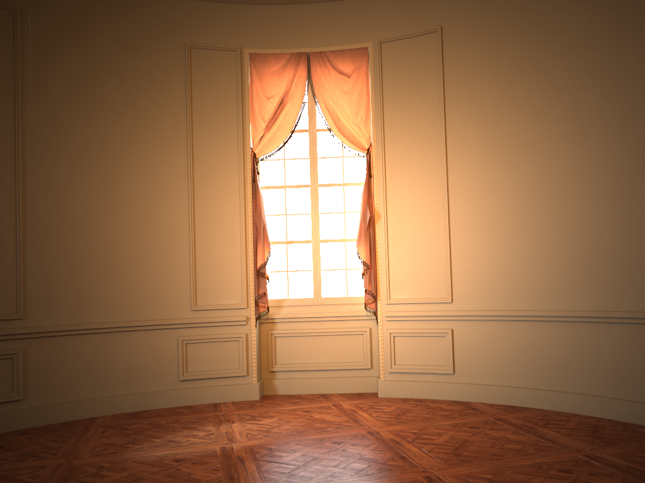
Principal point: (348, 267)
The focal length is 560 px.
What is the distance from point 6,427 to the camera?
481 centimetres

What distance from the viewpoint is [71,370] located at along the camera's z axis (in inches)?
206

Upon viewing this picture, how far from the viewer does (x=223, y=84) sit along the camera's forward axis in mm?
5978

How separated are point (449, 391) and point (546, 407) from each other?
943 millimetres

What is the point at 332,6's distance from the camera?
6.06 meters

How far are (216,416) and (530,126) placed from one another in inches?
156

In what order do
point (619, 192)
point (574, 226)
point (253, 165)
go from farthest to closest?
1. point (253, 165)
2. point (574, 226)
3. point (619, 192)

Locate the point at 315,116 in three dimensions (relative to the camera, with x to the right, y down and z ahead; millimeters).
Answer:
(-361, -1687, 6222)

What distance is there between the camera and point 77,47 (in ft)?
17.7

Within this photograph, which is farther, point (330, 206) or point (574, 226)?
point (330, 206)

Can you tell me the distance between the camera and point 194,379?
18.9ft

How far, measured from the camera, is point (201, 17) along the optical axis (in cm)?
595

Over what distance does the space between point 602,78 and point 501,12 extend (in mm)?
1291

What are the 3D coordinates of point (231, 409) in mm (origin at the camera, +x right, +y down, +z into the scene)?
(-1137, 1389, 5438)

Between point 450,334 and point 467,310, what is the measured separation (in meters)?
0.30

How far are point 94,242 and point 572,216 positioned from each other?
4450 mm

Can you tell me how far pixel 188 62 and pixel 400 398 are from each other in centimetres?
414

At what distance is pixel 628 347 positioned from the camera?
4.49m

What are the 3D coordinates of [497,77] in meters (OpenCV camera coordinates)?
(1.44, -1.83, 5.37)

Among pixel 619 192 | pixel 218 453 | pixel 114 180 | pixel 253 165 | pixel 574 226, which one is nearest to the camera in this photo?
pixel 218 453

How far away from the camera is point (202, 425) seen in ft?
15.9

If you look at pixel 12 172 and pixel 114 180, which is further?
pixel 114 180

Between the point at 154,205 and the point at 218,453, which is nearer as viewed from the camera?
the point at 218,453
